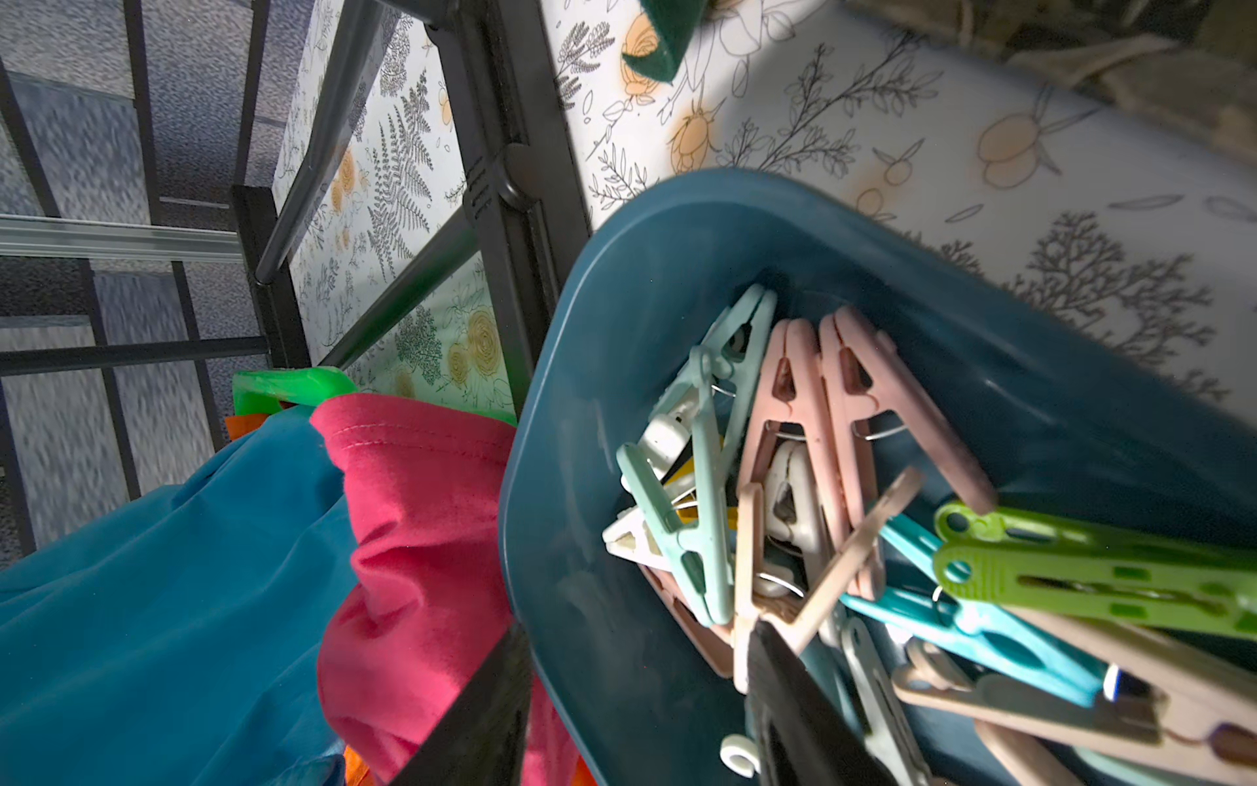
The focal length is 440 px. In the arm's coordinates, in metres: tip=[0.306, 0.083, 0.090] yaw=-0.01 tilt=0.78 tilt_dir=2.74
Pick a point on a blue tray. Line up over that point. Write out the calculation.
Blue tray: pixel (680, 224)
Spot straight below the gripper: (747, 557)
Offset right in the picture: about -0.006 m
Offset up in the picture: about 0.084 m
Picture right, in the arm's axes = (cos(yaw), sin(yaw)) = (cos(-0.01), sin(-0.01)) = (1.000, -0.010)
Picture up, in the arm's axes = (-sin(yaw), cos(yaw)) = (0.010, 1.000)
Move = offset right * picture right + offset up * picture up = -0.006 * (1.000, -0.010) + 0.084 * (0.010, 1.000) = (-0.005, 0.084) m
New position = tip + move = (0.306, 0.083) + (-0.005, 0.084) = (0.301, 0.167) m
Length of the move = sqrt((-0.005)^2 + 0.084^2) = 0.084 m
Lined up to begin with (within 0.02 m)? 0.084 >= 0.02, so no
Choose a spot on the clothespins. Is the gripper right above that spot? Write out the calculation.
Clothespins: pixel (782, 436)
Spot straight below the gripper: (747, 557)
Offset right in the picture: about 0.002 m
Offset up in the picture: about 0.031 m
Picture right, in the arm's axes = (cos(yaw), sin(yaw)) = (cos(-0.01), sin(-0.01)) = (1.000, -0.010)
Picture up, in the arm's axes = (-sin(yaw), cos(yaw)) = (0.010, 1.000)
Move = offset right * picture right + offset up * picture up = 0.002 * (1.000, -0.010) + 0.031 * (0.010, 1.000) = (0.002, 0.031) m
New position = tip + move = (0.306, 0.083) + (0.002, 0.031) = (0.308, 0.114) m
Length of the move = sqrt(0.002^2 + 0.031^2) = 0.031 m
Lined up (within 0.02 m)? 0.031 >= 0.02, so no
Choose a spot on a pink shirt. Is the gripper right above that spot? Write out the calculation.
Pink shirt: pixel (422, 543)
Spot straight below the gripper: (747, 557)
Offset right in the picture: about -0.088 m
Offset up in the picture: about -0.006 m (measured parallel to the ground, though from here the point appears above the landing spot)
Picture right, in the arm's axes = (cos(yaw), sin(yaw)) = (cos(-0.01), sin(-0.01)) = (1.000, -0.010)
Picture up, in the arm's axes = (-sin(yaw), cos(yaw)) = (0.010, 1.000)
Move = offset right * picture right + offset up * picture up = -0.088 * (1.000, -0.010) + (-0.006) * (0.010, 1.000) = (-0.088, -0.005) m
New position = tip + move = (0.306, 0.083) + (-0.088, -0.005) = (0.218, 0.078) m
Length of the move = sqrt((-0.088)^2 + (-0.005)^2) = 0.088 m
Lined up (within 0.02 m)? 0.088 >= 0.02, so no
